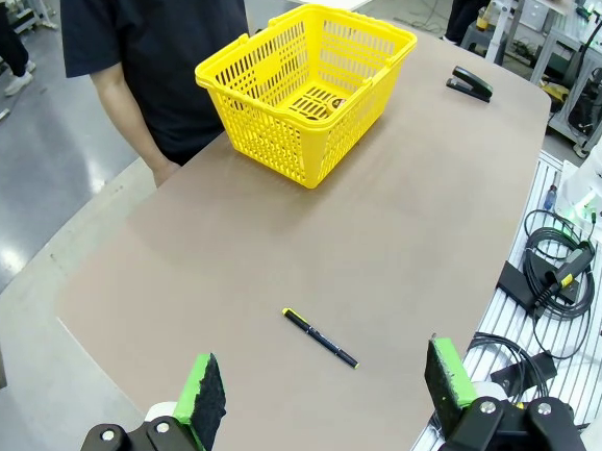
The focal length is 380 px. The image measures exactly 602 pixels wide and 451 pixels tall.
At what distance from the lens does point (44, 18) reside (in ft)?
10.763

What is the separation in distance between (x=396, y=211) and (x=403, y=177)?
85 mm

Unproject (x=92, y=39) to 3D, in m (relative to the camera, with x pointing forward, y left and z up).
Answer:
(0.578, 0.393, 0.357)

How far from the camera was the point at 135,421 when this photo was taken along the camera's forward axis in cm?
118.3

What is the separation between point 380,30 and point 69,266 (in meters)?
1.644

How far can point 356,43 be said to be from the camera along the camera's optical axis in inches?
27.90

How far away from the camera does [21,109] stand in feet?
7.698

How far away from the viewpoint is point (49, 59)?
2.775 metres

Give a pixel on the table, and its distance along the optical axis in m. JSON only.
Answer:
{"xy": [426, 204], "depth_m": 0.653}

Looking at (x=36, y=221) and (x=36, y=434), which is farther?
(x=36, y=221)

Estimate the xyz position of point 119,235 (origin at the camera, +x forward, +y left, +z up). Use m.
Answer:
(0.616, 0.322, -0.017)

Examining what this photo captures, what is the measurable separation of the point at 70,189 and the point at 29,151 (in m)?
0.636

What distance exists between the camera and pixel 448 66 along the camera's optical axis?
0.919 meters

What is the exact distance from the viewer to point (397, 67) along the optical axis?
0.627 meters

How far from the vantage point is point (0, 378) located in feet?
3.998

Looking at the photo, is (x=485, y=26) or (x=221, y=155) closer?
(x=221, y=155)

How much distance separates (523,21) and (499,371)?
259.1 cm

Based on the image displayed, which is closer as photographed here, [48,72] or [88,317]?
[88,317]
